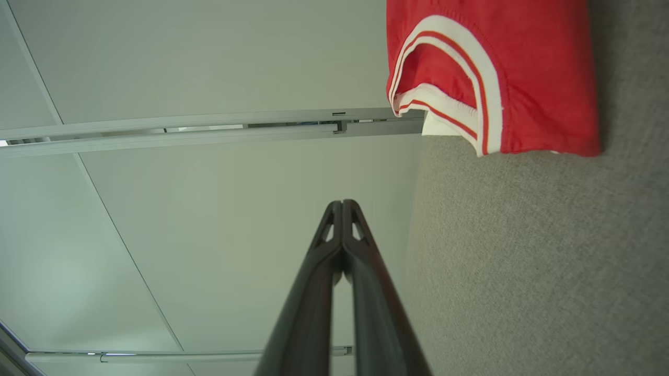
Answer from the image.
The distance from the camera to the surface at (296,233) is 75 centimeters.
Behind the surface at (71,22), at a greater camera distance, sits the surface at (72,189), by 14 centimeters.
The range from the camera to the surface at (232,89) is 60 centimeters.
